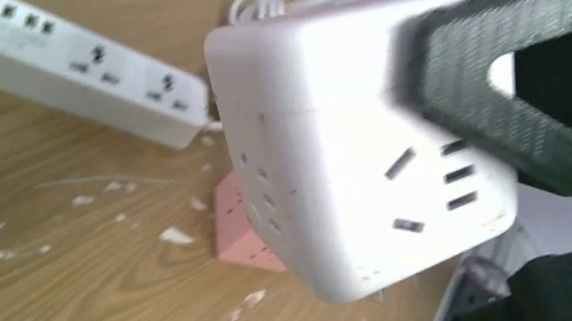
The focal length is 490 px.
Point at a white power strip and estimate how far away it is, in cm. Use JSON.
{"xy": [6, 43], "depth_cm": 28.0}
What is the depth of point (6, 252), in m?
0.25
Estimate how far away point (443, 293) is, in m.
0.51
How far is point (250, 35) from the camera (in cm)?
8.5
